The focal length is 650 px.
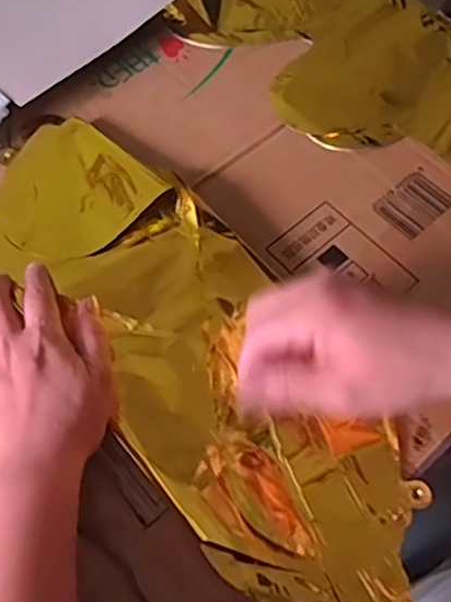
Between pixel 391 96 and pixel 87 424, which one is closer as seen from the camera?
pixel 87 424

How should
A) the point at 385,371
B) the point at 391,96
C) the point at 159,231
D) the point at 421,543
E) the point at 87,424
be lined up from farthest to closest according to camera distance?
the point at 421,543 > the point at 391,96 > the point at 159,231 > the point at 87,424 > the point at 385,371

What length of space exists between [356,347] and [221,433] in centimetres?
12.1

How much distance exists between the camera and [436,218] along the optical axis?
0.495 meters

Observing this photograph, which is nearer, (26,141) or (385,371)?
(385,371)

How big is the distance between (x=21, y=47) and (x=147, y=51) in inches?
4.45

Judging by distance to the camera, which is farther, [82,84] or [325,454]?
[82,84]

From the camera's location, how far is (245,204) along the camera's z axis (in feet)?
1.597

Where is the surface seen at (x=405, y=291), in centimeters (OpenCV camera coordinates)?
(12.8, -0.8, 46.9)

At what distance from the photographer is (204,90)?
0.547 m

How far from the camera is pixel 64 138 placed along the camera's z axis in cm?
50.2

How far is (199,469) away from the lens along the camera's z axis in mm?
401

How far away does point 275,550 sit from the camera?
1.268 ft

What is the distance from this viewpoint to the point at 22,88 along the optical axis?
0.509 metres

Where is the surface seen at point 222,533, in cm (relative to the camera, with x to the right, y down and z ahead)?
(-0.2, 13.1, 38.9)

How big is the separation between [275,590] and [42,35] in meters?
0.465

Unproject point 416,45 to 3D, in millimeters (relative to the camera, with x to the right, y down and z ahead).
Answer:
(173, -232, 568)

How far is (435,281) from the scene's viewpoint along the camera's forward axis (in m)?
0.472

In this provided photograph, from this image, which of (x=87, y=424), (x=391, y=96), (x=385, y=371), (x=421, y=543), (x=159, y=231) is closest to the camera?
(x=385, y=371)

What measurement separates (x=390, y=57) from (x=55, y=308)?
0.370 metres

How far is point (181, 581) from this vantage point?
382 millimetres

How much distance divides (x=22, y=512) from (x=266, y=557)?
0.139m

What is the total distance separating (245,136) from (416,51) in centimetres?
18.2
